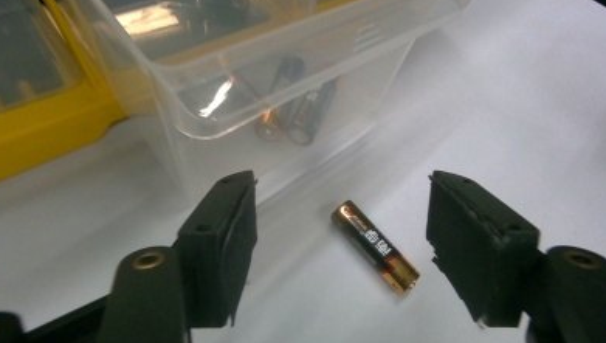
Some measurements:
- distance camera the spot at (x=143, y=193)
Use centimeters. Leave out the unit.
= 16.5
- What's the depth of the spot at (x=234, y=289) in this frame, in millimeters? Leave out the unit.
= 79
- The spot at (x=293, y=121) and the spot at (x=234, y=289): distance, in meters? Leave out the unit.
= 0.082
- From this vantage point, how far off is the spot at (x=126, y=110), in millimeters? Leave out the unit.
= 164
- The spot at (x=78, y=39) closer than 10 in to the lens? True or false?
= True
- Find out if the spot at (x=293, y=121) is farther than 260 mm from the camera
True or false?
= False
